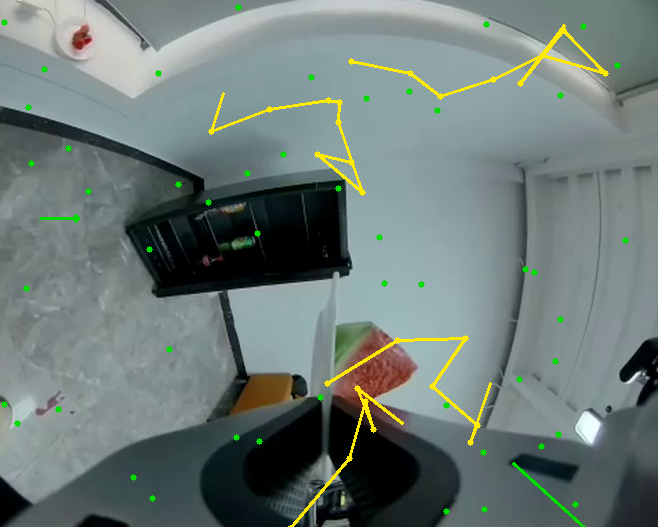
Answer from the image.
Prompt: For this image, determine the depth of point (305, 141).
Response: 1.26m

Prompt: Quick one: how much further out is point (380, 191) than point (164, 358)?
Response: 0.60m

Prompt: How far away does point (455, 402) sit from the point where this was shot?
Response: 1.70m

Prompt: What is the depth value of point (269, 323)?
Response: 1.64m

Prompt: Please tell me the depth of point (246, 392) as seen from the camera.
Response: 1.48m

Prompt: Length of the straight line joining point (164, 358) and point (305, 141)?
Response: 1.57m

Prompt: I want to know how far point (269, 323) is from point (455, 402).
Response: 2.08m

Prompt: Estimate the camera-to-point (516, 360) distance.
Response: 1.53m

